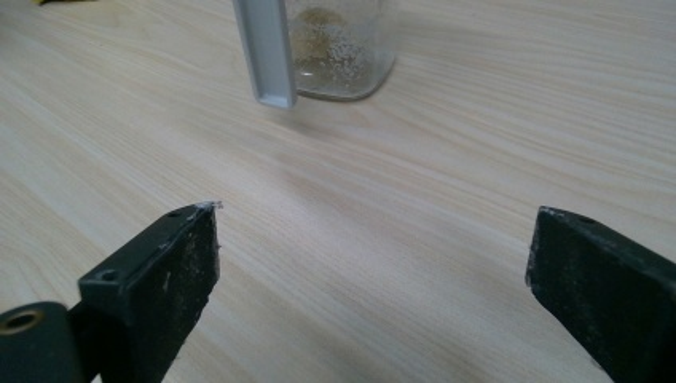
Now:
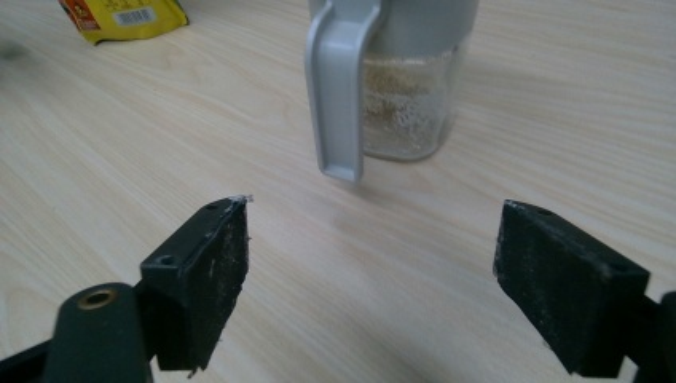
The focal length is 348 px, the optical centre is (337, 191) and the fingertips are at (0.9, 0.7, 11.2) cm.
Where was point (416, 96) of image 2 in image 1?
[346, 26]
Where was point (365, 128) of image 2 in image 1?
[299, 66]
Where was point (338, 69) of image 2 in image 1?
out of view
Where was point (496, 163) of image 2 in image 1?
[432, 102]
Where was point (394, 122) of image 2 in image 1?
[328, 57]
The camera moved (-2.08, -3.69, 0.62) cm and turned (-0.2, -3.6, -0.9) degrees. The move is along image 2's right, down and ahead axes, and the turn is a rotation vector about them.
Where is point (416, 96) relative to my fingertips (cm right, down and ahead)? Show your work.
In image 1: (346, 26)
Lens distortion: small
Without the rotation = (346, 26) rotated by (0.2, 3.6, 0.9) degrees = (371, 24)
Disparity in y = 24 - 96 = -72 px
Pixels from centre = 24 - 191 = -167 px
Depth = (focal length * move down - pixels from centre * move ahead) / disparity = (348 * (-3.69) - (-167) * 0.62) / (-72) = (-1284.12 - (-103.54)) / (-72) = -1180.58 / (-72) = 16.4 cm
Right of the camera = (x - centre x) * depth / focal length = (416 - 337) * 16.4 / 348 = 3.7 cm
Down from the camera = (y - centre y) * depth / focal length = (96 - 191) * 16.4 / 348 = -4.5 cm
From the fingertips = (right, down, depth) - fingertips = (3.7, -4.5, 16.4) - (0.9, 0.7, 11.2) = (2.8, -5.2, 5.2) cm
Between the fingers? no
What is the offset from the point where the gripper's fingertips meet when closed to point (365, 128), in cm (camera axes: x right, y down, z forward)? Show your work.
In image 1: (299, 66)
Lens distortion: small
Without the rotation = (299, 66) rotated by (0.2, 3.6, 0.9) degrees = (323, 65)
Disparity in y = 65 - 128 = -63 px
Pixels from centre = 65 - 191 = -126 px
Depth = (focal length * move down - pixels from centre * move ahead) / disparity = (348 * (-3.69) - (-126) * 0.62) / (-63) = (-1284.12 - (-78.12)) / (-63) = -1206 / (-63) = 19.1 cm
Right of the camera = (x - centre x) * depth / focal length = (365 - 337) * 19.1 / 348 = 1.5 cm
Down from the camera = (y - centre y) * depth / focal length = (128 - 191) * 19.1 / 348 = -3.5 cm
From the fingertips = (right, down, depth) - fingertips = (1.5, -3.5, 19.1) - (0.9, 0.7, 11.2) = (0.6, -4.2, 7.9) cm
Between the fingers? no
